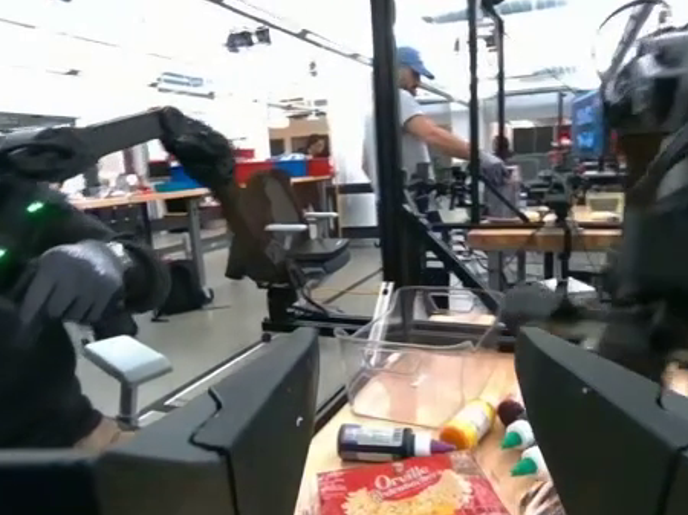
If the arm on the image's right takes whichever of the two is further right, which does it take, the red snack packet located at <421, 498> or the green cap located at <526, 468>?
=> The green cap
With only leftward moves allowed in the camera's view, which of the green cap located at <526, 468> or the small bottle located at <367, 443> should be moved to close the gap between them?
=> The green cap
